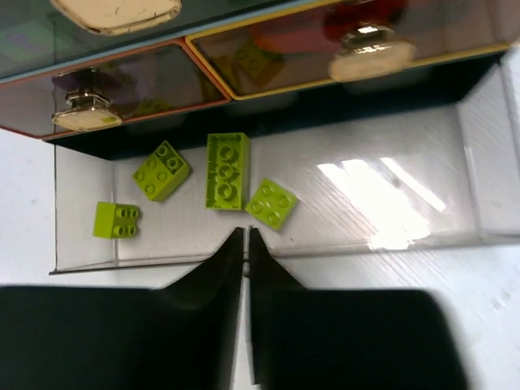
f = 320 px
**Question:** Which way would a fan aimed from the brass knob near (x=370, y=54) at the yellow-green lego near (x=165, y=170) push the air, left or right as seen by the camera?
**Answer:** Left

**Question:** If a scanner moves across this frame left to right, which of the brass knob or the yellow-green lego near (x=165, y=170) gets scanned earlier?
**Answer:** The yellow-green lego

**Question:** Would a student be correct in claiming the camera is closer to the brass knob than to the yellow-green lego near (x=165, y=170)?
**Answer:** Yes

